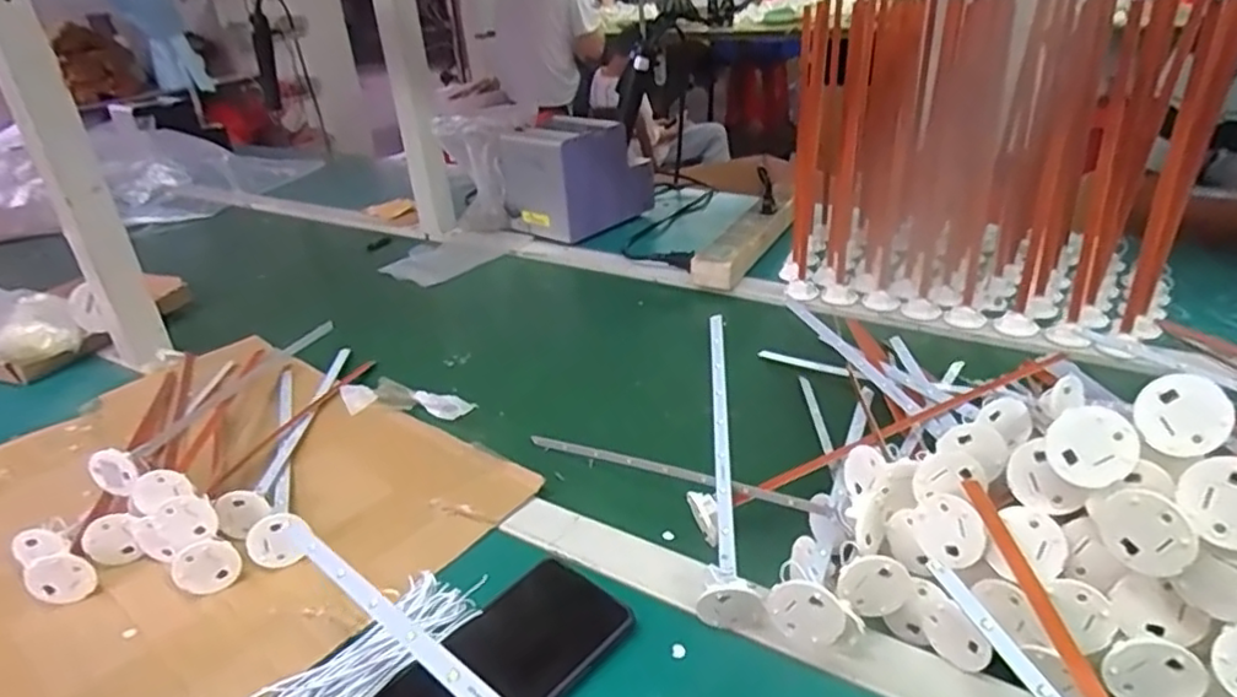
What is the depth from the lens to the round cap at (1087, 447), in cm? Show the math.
Edge pixels: (1045, 447), (1141, 447)
Actual size parallel to the image plane: about 4.7 cm
Size in pixels = 1141 - 1045 = 96 px
Focal length: about 730 px
Distance from the camera = focal length * actual size / size in pixels = 730 * 4.7 / 96 = 35.7 cm
